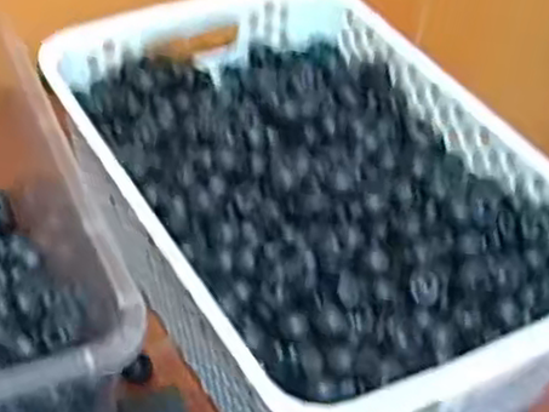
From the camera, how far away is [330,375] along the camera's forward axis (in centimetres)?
37.4

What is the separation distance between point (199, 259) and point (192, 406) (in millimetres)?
92

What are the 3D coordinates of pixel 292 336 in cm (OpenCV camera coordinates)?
(0.8, 5.8, 38.8)

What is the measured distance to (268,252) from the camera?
42.5 centimetres

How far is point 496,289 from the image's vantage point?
0.42 meters

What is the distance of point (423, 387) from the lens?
0.35 m

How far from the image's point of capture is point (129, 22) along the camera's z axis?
0.54 meters

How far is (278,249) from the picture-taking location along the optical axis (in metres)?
0.43

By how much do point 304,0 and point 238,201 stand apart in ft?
0.65

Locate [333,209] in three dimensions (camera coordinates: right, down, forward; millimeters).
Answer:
(29, 2, 436)

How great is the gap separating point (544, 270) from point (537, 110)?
540 millimetres

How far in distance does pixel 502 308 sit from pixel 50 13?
0.41m

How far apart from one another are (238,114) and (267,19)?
0.360 feet

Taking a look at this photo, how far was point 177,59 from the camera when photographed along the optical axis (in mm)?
561

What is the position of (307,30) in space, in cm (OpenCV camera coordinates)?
(2.1, -11.5, 59.0)

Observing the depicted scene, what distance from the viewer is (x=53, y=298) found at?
39.9 centimetres

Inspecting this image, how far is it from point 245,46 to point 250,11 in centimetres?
2.2

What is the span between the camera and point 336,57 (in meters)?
0.58
